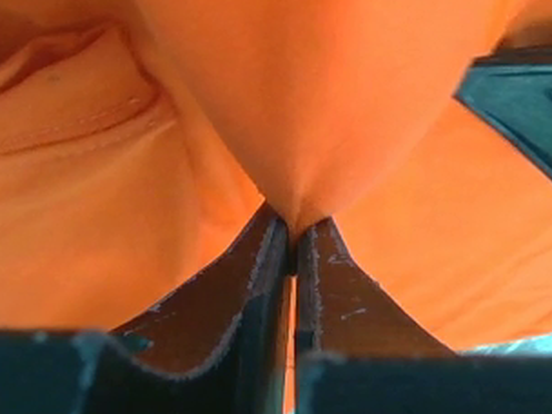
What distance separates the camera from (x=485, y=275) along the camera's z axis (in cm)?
37.9

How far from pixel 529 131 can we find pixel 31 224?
16.5cm

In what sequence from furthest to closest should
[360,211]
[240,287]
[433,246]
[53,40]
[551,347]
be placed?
[551,347] > [433,246] > [360,211] > [53,40] > [240,287]

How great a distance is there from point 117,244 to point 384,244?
13.9 centimetres

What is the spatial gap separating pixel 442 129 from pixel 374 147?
5.44 inches

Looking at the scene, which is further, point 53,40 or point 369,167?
point 53,40

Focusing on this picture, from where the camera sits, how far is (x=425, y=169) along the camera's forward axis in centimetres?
29.2

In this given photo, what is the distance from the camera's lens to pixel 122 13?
0.585ft

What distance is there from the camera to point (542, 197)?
0.35m

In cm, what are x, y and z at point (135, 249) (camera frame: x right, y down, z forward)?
(-4.1, 1.2, 21.4)

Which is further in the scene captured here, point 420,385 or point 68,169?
point 68,169

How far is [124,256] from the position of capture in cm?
21.4

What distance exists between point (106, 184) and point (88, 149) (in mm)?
14

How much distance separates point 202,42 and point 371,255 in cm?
18.0

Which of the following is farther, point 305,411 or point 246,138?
point 246,138

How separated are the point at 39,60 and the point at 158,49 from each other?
30mm

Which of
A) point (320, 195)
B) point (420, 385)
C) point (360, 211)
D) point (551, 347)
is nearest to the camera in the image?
point (420, 385)

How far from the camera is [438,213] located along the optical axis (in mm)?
319

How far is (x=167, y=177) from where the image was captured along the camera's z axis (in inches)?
7.95

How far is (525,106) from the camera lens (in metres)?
0.24

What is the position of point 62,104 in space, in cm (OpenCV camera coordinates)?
(-5.1, -2.5, 17.4)

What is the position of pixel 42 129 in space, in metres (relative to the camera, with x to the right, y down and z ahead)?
(-0.056, -0.019, 0.175)

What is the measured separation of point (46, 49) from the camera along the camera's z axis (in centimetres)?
17.0
